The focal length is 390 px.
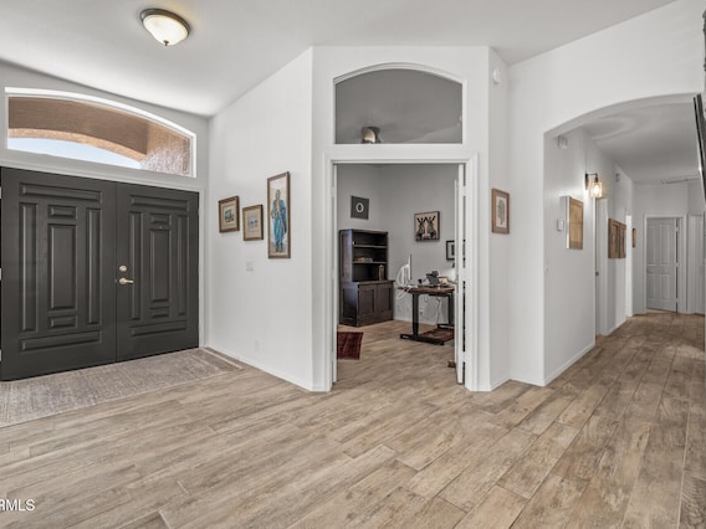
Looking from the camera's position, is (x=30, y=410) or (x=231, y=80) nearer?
(x=30, y=410)

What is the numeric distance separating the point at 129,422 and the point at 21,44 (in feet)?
10.7

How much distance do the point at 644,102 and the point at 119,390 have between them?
497 cm

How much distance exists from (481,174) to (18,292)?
449 cm

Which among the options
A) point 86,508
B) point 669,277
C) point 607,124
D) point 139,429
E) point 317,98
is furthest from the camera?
point 669,277

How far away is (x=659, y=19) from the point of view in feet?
9.74

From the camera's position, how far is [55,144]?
3963 mm

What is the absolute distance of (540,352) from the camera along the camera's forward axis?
364 cm

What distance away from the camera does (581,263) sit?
15.4 ft

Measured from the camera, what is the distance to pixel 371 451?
7.93ft

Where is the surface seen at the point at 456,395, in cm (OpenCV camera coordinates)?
(88, 111, 335)

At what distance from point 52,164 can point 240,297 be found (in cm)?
229

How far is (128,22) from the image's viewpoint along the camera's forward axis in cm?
301

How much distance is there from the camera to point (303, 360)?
11.7ft

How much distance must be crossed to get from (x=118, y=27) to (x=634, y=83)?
13.3 feet

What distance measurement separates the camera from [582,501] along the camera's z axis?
1969 millimetres

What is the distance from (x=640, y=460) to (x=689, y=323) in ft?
20.7

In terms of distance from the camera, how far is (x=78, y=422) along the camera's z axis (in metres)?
2.79

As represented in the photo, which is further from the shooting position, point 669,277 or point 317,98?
point 669,277

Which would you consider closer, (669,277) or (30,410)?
(30,410)

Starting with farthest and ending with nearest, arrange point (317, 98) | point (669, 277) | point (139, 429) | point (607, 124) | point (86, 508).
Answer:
point (669, 277) > point (607, 124) > point (317, 98) > point (139, 429) > point (86, 508)

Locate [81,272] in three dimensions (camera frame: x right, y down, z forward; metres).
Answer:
(-2.87, 0.09, 4.09)

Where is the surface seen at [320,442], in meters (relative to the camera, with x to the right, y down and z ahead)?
(-0.21, 1.15, 2.52)
